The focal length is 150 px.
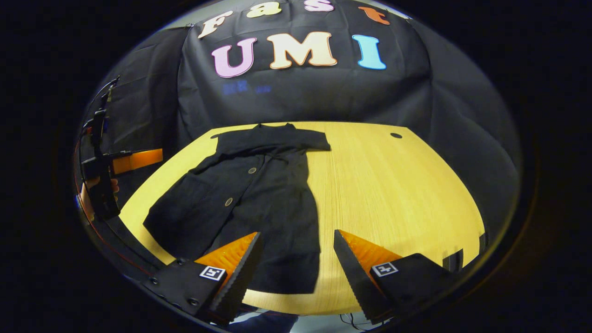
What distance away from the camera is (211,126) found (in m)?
0.873

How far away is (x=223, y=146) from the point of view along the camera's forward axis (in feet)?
1.459

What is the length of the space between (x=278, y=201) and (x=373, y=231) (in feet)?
0.580

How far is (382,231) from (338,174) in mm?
172

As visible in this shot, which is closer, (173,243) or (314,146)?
(173,243)

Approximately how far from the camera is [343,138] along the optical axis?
508 millimetres

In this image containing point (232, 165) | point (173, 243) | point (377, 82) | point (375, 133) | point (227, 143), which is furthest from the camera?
point (377, 82)

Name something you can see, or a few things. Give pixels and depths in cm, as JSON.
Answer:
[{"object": "yellow wooden desk", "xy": [394, 194], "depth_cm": 26.4}]

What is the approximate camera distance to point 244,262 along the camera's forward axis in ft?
0.266

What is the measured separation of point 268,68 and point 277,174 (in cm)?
71.1

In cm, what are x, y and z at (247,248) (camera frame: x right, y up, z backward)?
(-3.9, -7.4, -10.3)

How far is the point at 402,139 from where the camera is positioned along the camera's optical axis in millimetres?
488

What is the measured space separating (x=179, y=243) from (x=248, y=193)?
0.623ft

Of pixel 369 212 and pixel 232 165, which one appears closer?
pixel 369 212

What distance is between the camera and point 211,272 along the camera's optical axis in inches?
2.21

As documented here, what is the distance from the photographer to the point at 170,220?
22.6 centimetres

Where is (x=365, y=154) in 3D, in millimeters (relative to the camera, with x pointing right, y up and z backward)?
(197, 44, -407)

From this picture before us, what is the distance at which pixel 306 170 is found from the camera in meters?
0.348
